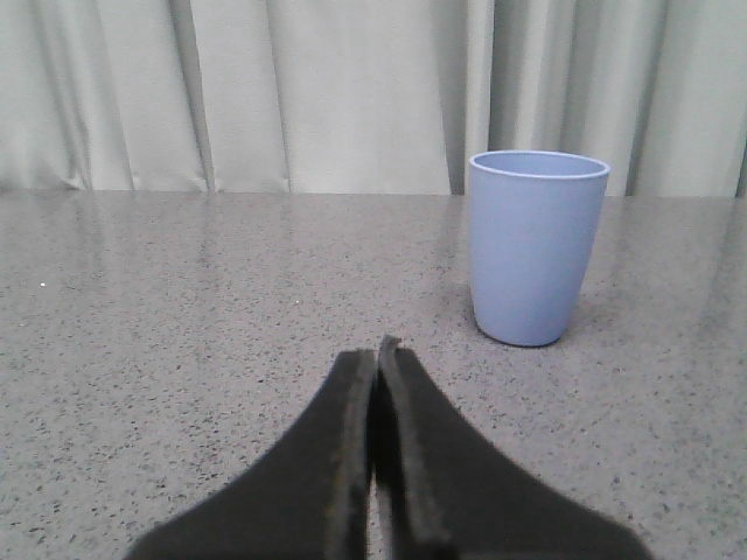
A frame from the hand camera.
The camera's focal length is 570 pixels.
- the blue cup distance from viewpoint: 29.7 centimeters.
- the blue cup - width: 6.6 centimeters.
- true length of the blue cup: 12.1 centimeters.
